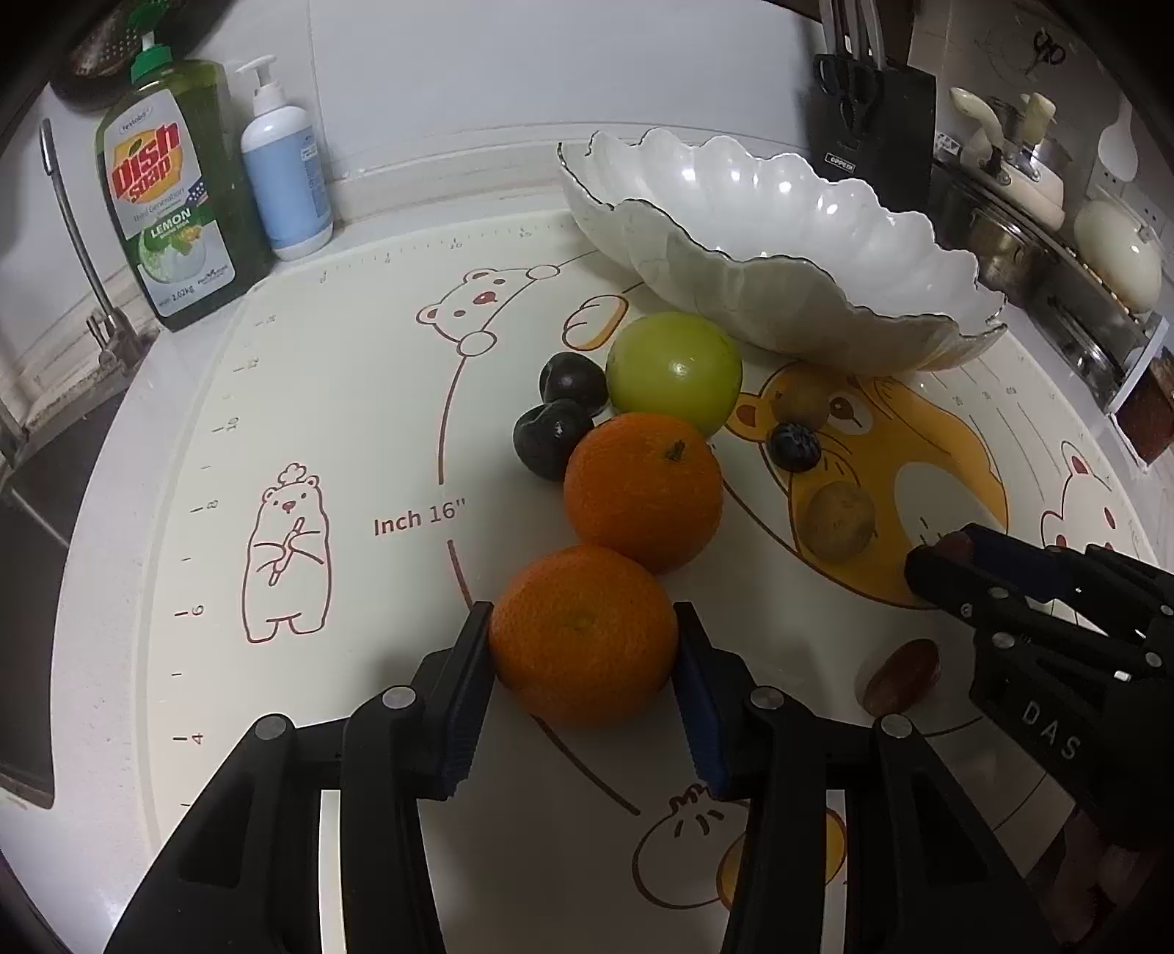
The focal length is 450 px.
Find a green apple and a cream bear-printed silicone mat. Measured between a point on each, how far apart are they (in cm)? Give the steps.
Green apple: at (673, 373), depth: about 13.7 cm
Cream bear-printed silicone mat: at (353, 412), depth: about 17.8 cm
Difference in the image plane: about 13.0 cm
Depth difference = 17.8 - 13.7 = 4.1 cm
Straight-line distance = sqrt(difference in the image plane^2 + depth difference^2) = sqrt(13.0^2 + 4.1^2) = 13.6 cm
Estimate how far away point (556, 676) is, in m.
0.089
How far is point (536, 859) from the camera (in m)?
0.092
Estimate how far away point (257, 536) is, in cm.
14.2
